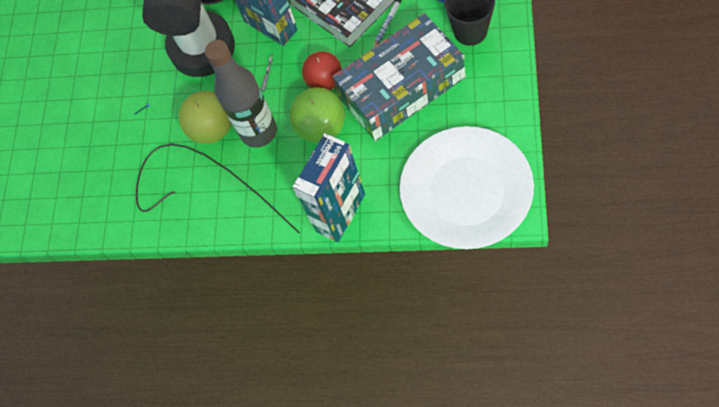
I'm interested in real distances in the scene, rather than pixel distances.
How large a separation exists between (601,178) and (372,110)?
1125mm

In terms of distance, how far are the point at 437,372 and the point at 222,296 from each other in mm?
574

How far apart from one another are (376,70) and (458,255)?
0.986 metres

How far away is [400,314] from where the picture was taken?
2.160m

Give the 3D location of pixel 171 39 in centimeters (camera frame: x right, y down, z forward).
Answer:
(-29.8, -26.0, 140.2)

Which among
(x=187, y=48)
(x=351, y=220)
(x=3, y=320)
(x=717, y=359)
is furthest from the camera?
(x=3, y=320)

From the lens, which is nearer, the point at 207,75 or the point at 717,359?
the point at 207,75

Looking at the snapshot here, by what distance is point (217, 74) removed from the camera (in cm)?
118.0

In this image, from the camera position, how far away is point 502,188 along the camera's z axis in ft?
4.154

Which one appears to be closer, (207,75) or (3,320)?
(207,75)

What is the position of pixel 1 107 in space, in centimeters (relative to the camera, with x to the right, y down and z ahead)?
(-58.3, -15.7, 143.9)

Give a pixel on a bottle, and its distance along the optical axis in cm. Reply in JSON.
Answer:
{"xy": [241, 97], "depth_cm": 121.6}

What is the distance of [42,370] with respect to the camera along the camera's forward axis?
2227 mm

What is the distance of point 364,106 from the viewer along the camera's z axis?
50.11 inches

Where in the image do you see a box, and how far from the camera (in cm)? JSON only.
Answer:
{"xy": [399, 76], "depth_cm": 128.3}

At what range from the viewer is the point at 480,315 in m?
2.133

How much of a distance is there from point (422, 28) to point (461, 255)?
0.981 meters

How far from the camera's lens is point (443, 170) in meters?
1.289

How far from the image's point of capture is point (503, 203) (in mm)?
1256
